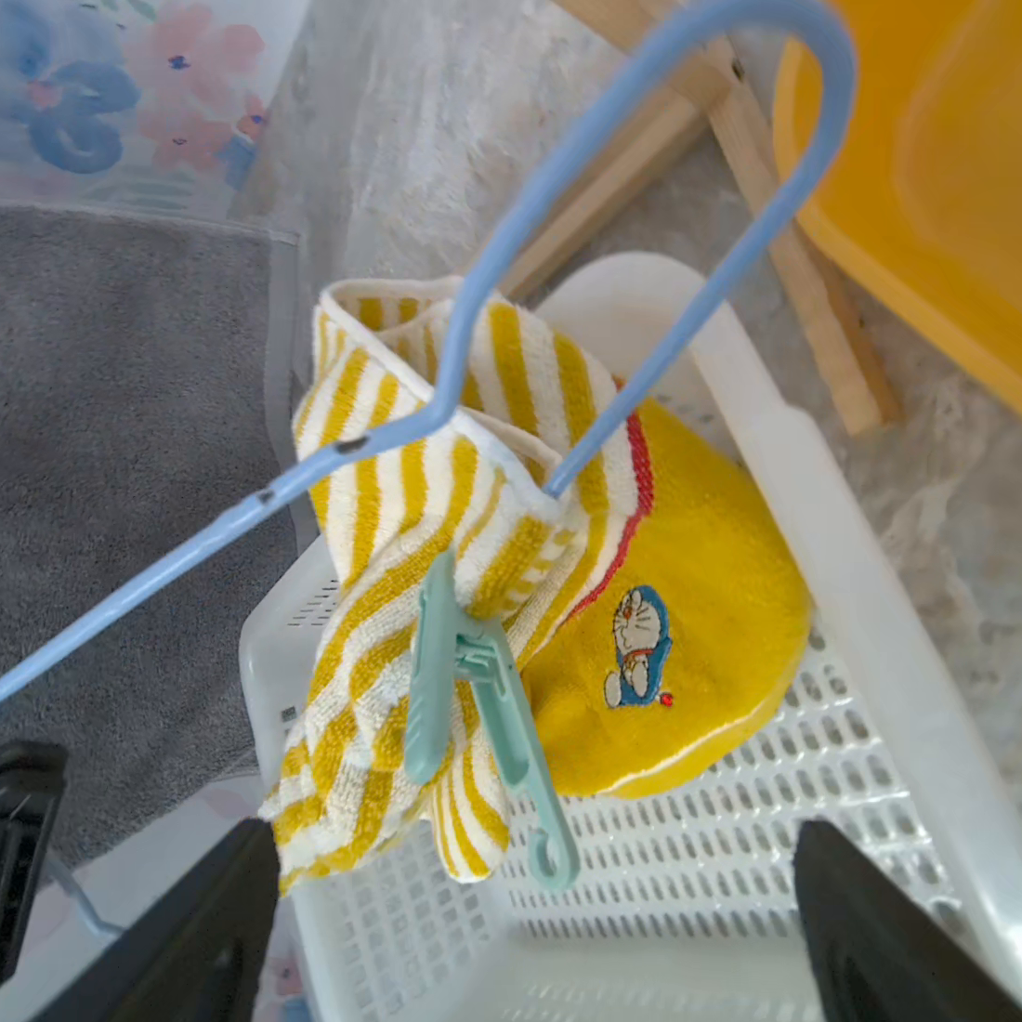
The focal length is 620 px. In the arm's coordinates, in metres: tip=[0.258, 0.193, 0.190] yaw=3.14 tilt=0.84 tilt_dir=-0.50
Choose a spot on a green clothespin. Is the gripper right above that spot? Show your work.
Green clothespin: at (462, 648)
Spot straight below the gripper: (901, 613)
Offset right in the image ≈ -0.060 m
Offset up in the image ≈ 0.008 m, after correcting for the viewing angle (in raw pixels, the point is below the landing spot)
Image right, in the arm's axes = (cos(yaw), sin(yaw)) = (cos(3.14), sin(3.14)) = (-1.000, 0.002)
Image up, in the arm's axes = (-sin(yaw), cos(yaw)) = (-0.002, -1.000)
Move = offset right × image right + offset up × image up = -0.060 × (-1.000, 0.002) + 0.008 × (-0.002, -1.000) = (0.060, -0.008) m
New position = tip + move = (0.258, 0.193) + (0.060, -0.008) = (0.318, 0.185) m
Distance to move = √(0.060² + (-0.008)²) = 0.061 m
Lined up (within 0.02 m)? 0.061 ≥ 0.02, so no
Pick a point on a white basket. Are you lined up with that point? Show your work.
White basket: at (660, 958)
Spot straight below the gripper: (901, 613)
Offset right in the image ≈ -0.090 m
Offset up in the image ≈ -0.171 m
Image right, in the arm's axes = (cos(yaw), sin(yaw)) = (cos(3.14), sin(3.14)) = (-1.000, 0.002)
Image up, in the arm's axes = (-sin(yaw), cos(yaw)) = (-0.002, -1.000)
Move = offset right × image right + offset up × image up = -0.090 × (-1.000, 0.002) + (-0.171) × (-0.002, -1.000) = (0.090, 0.171) m
New position = tip + move = (0.258, 0.193) + (0.090, 0.171) = (0.348, 0.364) m
Distance to move = √(0.090² + 0.171²) = 0.193 m
Lined up (within 0.02 m)? 0.193 ≥ 0.02, so no
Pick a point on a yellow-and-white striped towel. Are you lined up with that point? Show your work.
Yellow-and-white striped towel: at (449, 493)
Spot straight below the gripper: (901, 613)
Offset right in the image ≈ -0.072 m
Offset up in the image ≈ 0.044 m
Image right, in the arm's axes = (cos(yaw), sin(yaw)) = (cos(3.14), sin(3.14)) = (-1.000, 0.002)
Image up, in the arm's axes = (-sin(yaw), cos(yaw)) = (-0.002, -1.000)
Move = offset right × image right + offset up × image up = -0.072 × (-1.000, 0.002) + 0.044 × (-0.002, -1.000) = (0.072, -0.044) m
New position = tip + move = (0.258, 0.193) + (0.072, -0.044) = (0.330, 0.149) m
Distance to move = √(0.072² + (-0.044)²) = 0.084 m
Lined up (within 0.02 m)? 0.084 ≥ 0.02, so no
